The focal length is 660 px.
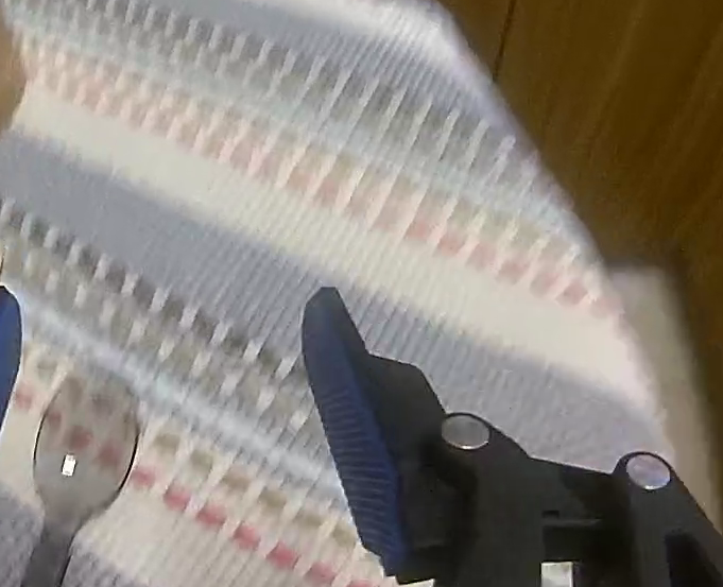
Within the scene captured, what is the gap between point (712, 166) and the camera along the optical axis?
87.2cm

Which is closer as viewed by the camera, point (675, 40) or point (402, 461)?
point (402, 461)

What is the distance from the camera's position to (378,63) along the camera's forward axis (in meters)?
0.289

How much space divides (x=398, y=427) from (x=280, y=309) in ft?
0.467

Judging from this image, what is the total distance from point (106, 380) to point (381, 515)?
153mm

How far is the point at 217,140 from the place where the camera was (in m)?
0.262

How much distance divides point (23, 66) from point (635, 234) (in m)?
0.961

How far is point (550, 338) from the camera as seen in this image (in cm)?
23.6

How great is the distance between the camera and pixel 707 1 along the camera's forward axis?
604 mm

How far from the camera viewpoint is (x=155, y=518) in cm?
19.4

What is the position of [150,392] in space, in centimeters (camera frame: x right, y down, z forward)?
(-6.9, 3.5, 21.3)

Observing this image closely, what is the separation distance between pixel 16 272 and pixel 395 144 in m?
0.161

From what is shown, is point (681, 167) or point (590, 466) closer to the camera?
point (590, 466)

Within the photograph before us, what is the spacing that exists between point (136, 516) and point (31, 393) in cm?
5.8

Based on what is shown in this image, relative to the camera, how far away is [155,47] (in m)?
0.283

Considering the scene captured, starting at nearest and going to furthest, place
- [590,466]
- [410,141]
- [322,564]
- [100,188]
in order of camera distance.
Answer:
[322,564] < [590,466] < [100,188] < [410,141]

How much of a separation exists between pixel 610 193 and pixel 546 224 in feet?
2.315

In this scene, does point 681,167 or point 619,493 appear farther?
point 681,167

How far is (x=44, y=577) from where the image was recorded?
0.588 ft

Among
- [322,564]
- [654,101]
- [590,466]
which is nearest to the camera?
[322,564]

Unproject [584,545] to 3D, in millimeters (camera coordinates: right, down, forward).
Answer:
(34, 36, 85)

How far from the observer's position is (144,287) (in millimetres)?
229

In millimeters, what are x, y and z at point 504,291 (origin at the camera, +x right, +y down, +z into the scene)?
(54, 1, 243)
